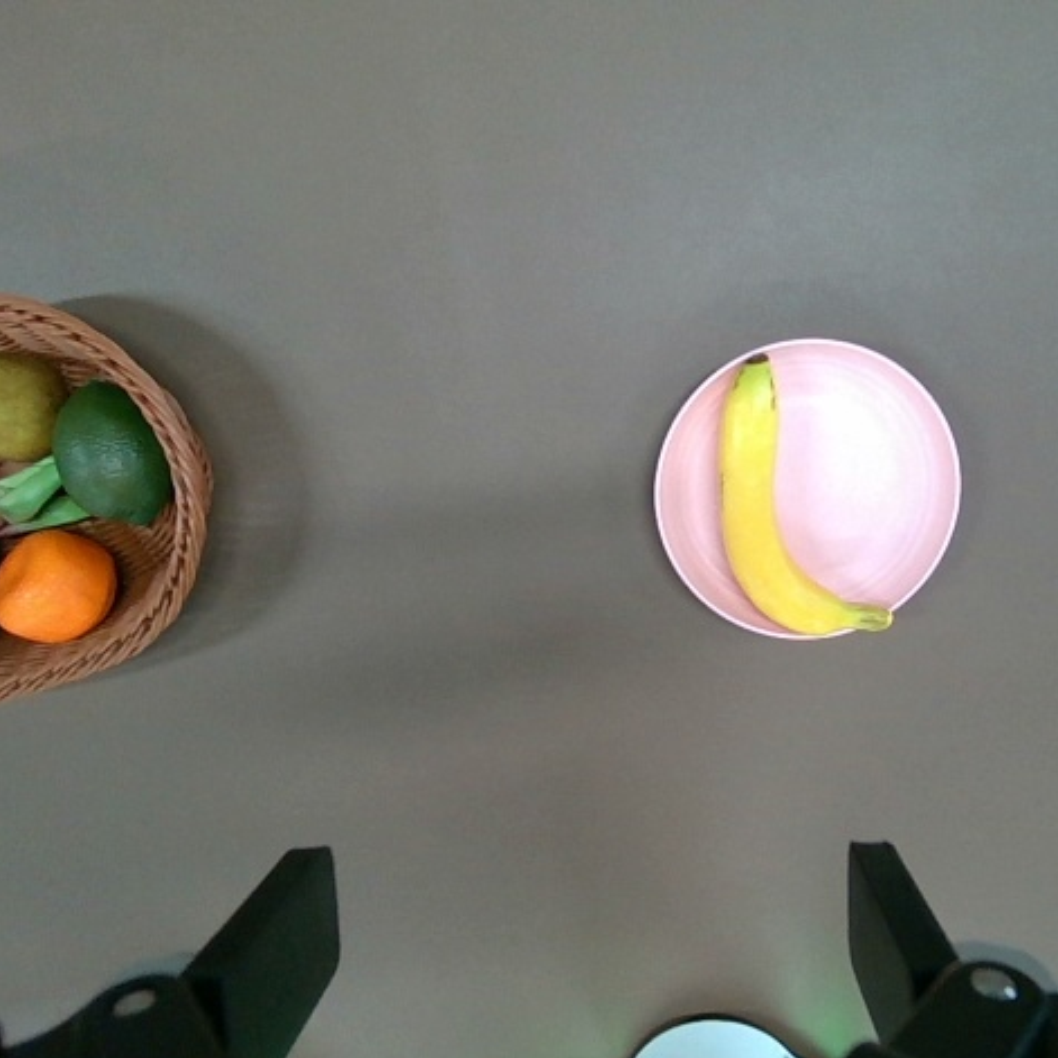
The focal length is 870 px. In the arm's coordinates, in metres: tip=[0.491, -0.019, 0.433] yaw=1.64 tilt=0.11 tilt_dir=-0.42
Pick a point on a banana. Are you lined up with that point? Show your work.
Banana: at (771, 578)
Going straight down, the gripper lands at: (661, 497)
Offset right in the picture: about 0.073 m
Offset up in the picture: about -0.052 m
Picture right, in the arm's axes = (cos(yaw), sin(yaw)) = (cos(1.64), sin(1.64)) = (-0.069, 0.998)
Picture up, in the arm's axes = (-sin(yaw), cos(yaw)) = (-0.998, -0.069)
Move = offset right * picture right + offset up * picture up = 0.073 * (-0.069, 0.998) + (-0.052) * (-0.998, -0.069) = (0.047, 0.076) m
Target = tip + move = (0.491, -0.019) + (0.047, 0.076) = (0.538, 0.057) m
Distance to move = sqrt(0.047^2 + 0.076^2) = 0.089 m
Lined up (within 0.02 m)? 0.089 >= 0.02, so no
